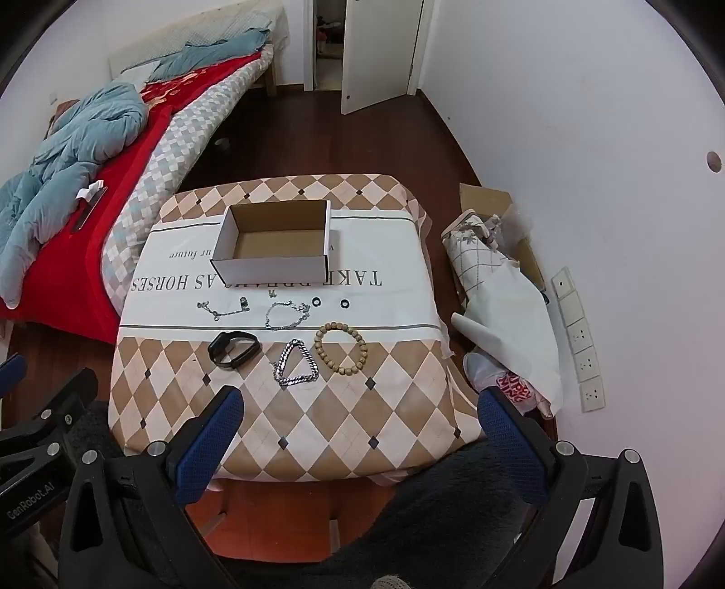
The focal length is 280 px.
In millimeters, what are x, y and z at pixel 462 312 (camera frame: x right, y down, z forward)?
(336, 16, 874)

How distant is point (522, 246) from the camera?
88.3 cm

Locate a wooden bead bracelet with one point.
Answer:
(340, 348)

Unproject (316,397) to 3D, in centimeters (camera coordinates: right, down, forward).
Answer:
(-6.1, 12.3, 37.0)

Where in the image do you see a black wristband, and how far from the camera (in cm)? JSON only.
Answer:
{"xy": [234, 348], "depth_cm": 39.0}

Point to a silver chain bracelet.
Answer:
[295,365]

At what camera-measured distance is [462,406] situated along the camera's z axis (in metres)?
0.386

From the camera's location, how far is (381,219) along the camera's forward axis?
523mm

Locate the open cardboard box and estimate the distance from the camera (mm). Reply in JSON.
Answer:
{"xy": [277, 246], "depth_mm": 476}

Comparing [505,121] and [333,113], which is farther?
[333,113]

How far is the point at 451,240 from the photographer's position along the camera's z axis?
866mm

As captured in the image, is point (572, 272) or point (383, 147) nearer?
point (572, 272)

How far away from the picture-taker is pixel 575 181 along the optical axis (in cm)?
59.6

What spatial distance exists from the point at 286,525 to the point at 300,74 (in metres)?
2.758

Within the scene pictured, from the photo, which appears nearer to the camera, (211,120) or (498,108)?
(211,120)

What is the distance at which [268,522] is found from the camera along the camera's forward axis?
0.605 m

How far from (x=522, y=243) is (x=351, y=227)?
0.721m

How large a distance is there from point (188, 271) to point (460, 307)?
856mm

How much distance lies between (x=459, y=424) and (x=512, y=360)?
0.413 m

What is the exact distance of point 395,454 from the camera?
34.1cm

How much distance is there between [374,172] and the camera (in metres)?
1.287

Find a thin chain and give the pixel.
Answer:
(217,316)
